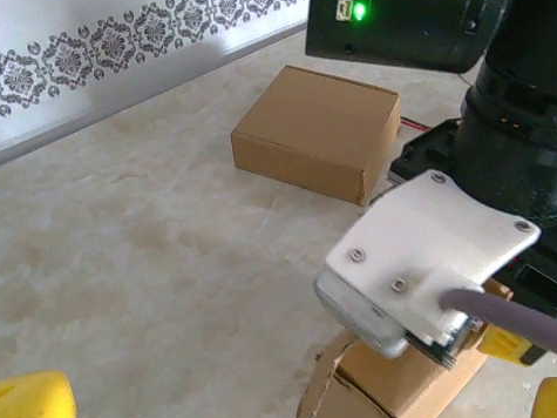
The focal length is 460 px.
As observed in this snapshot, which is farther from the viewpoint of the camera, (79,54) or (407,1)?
(79,54)

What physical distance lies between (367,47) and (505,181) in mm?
79

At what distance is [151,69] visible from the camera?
65.4 centimetres

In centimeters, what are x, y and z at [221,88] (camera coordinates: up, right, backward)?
(16.8, -8.0, -65.8)

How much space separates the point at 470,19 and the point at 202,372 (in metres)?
0.334

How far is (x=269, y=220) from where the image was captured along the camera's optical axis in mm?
495

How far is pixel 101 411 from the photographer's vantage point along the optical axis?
36.4 cm

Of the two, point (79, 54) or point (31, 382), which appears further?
point (79, 54)

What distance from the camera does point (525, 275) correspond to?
0.189 m

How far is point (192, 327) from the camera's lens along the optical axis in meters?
0.412

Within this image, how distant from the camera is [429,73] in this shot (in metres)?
0.678

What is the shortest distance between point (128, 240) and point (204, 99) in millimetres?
248

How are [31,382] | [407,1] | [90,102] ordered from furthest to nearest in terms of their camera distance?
[90,102] → [407,1] → [31,382]

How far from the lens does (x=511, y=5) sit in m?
0.155

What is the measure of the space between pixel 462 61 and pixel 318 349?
0.297 m

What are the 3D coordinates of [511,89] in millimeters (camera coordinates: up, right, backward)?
(43, 85, -165)

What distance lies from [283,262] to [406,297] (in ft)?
0.982

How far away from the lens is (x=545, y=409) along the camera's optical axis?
0.086 meters

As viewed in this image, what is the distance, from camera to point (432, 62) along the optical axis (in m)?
0.156

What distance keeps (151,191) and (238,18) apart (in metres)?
0.327

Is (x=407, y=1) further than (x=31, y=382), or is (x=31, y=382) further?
(x=407, y=1)

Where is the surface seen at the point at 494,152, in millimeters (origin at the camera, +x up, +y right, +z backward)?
(22, 85, -178)

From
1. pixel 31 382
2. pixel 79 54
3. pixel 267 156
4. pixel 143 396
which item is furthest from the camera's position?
pixel 79 54
